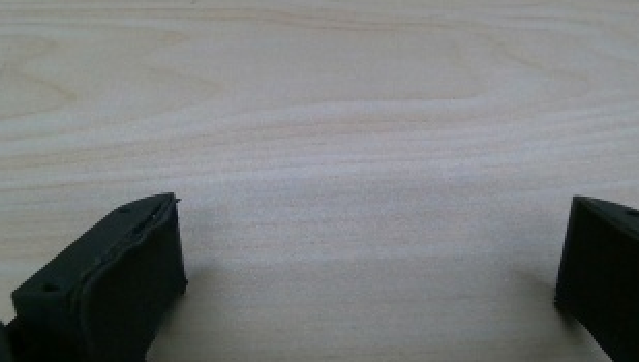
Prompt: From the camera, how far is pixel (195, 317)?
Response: 9.9 cm

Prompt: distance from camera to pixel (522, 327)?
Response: 9.6 cm

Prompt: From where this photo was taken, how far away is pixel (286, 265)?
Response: 10.4 cm

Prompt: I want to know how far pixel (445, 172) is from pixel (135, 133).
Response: 8.4 cm

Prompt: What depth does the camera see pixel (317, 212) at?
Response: 11.1 cm

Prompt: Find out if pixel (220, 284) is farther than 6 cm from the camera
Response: yes

